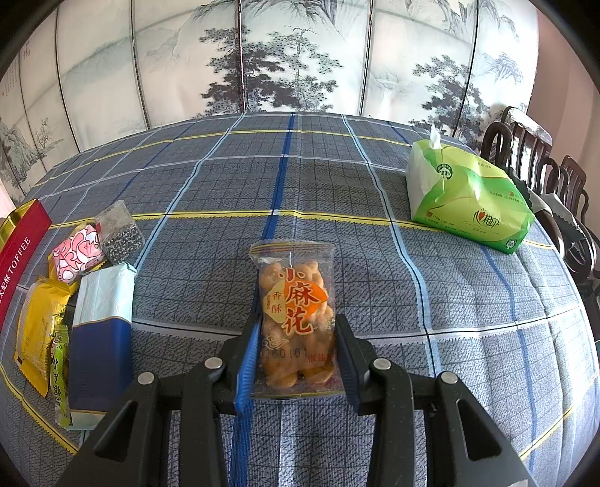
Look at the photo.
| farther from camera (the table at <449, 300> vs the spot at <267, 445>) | table at <449, 300> |
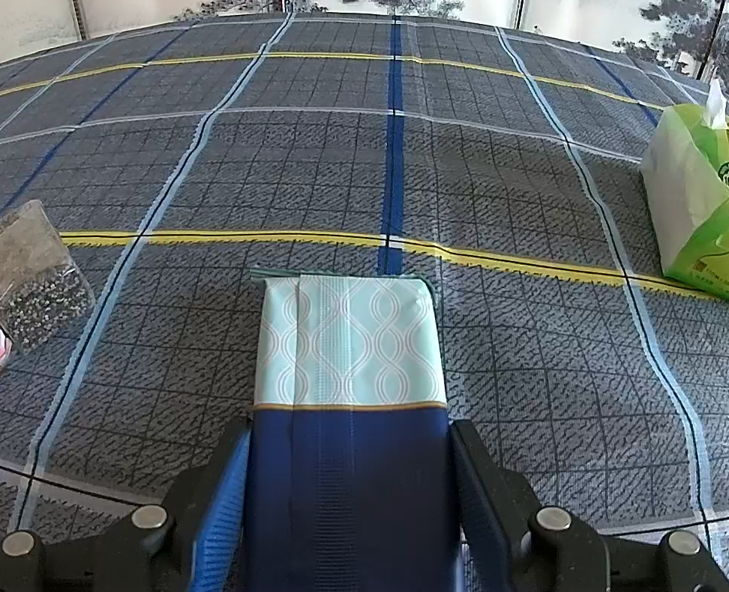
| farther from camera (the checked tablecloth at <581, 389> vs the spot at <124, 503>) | checked tablecloth at <581, 389> |
